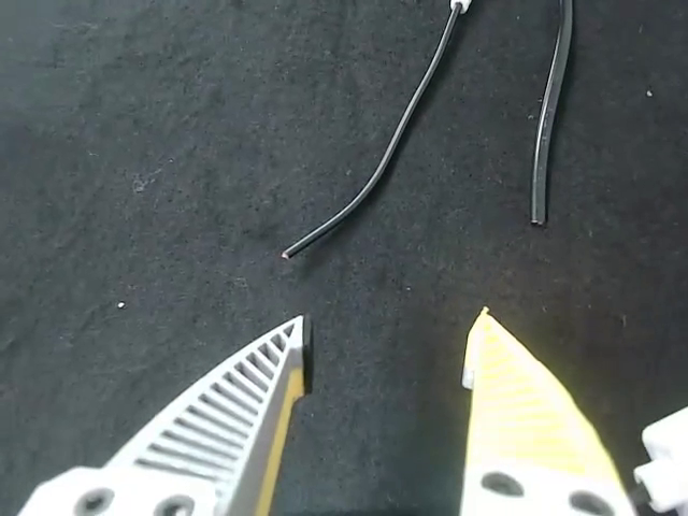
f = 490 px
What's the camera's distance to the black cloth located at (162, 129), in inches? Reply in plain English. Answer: The black cloth located at (162, 129) has a depth from the camera of 8.5 in.
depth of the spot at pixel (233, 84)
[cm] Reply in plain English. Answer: Along the camera's viewing axis, the spot at pixel (233, 84) is 21.8 cm out.
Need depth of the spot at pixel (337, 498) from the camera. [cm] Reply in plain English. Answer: The range from the camera to the spot at pixel (337, 498) is 15.7 cm.
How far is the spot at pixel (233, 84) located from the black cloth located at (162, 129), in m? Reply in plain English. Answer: Measured in 3D, the distance from the spot at pixel (233, 84) to the black cloth located at (162, 129) is 0.037 m.
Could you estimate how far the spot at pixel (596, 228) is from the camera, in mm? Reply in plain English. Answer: The range from the camera to the spot at pixel (596, 228) is 170 mm.
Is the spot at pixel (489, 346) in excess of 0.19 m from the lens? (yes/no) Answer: no
